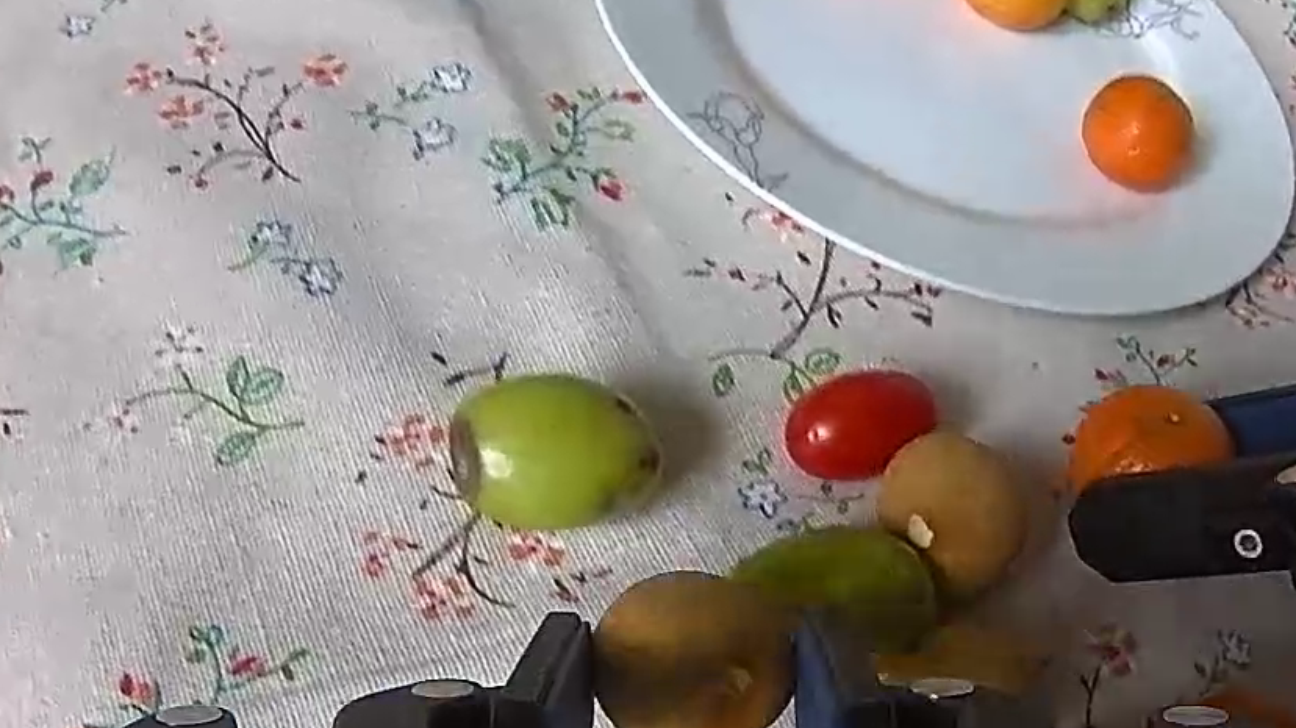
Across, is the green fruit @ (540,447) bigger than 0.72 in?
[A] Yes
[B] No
A
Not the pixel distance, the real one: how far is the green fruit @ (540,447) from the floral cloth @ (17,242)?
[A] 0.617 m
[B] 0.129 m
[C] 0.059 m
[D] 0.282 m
B
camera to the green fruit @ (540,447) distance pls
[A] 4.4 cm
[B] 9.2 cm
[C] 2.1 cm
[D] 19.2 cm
D
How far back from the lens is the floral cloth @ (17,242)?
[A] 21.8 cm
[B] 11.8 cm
A
